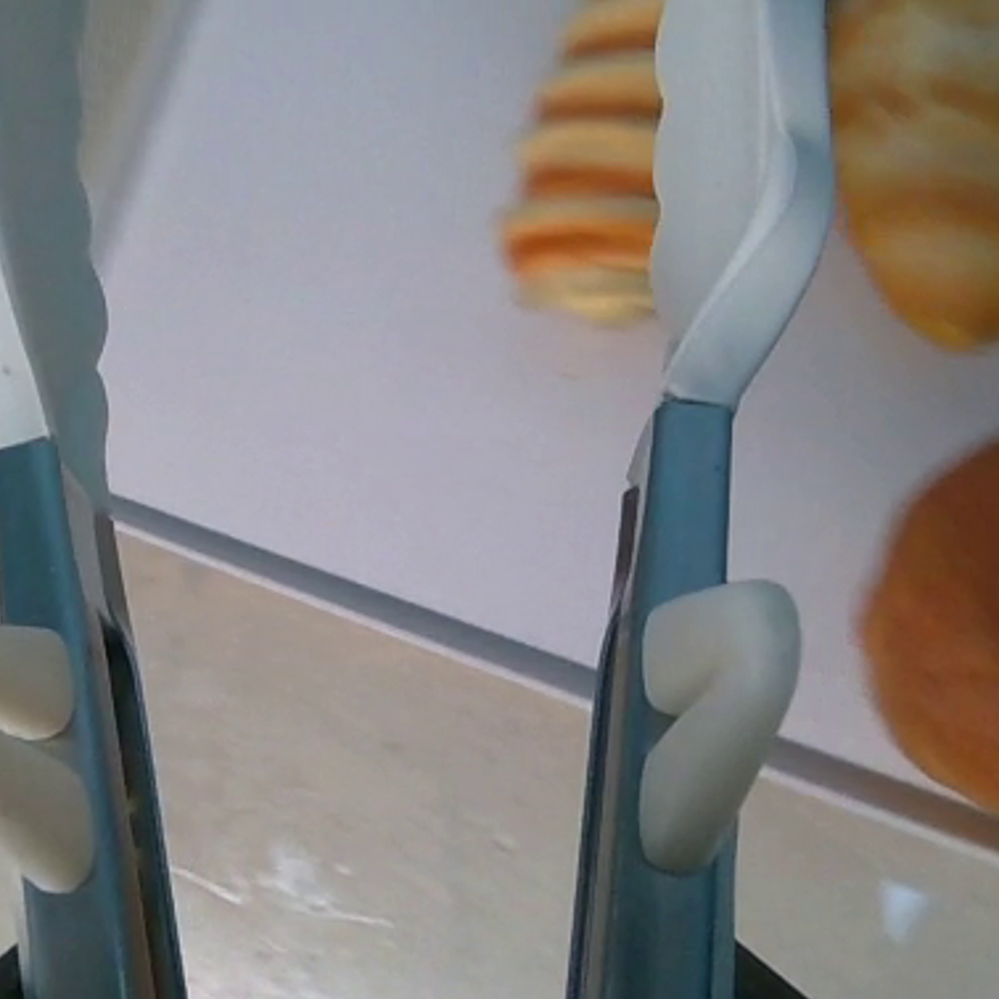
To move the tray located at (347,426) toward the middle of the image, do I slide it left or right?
right

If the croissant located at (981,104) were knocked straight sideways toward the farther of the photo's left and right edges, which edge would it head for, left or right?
left

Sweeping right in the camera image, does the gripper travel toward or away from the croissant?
toward

